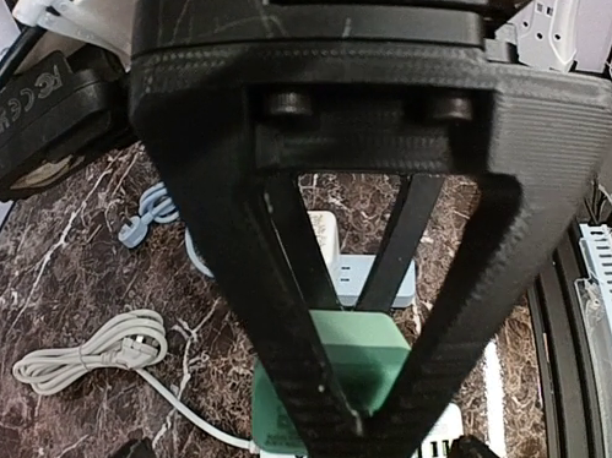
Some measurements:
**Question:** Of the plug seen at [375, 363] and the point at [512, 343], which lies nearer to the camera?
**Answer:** plug seen at [375, 363]

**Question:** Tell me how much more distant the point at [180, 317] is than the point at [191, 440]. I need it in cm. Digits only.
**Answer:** 7.8

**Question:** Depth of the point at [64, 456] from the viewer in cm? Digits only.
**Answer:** 32.3

